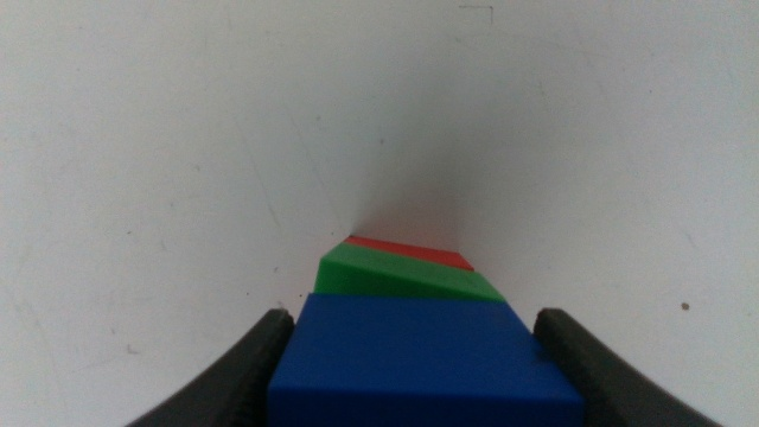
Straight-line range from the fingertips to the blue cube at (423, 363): 0.017 m.
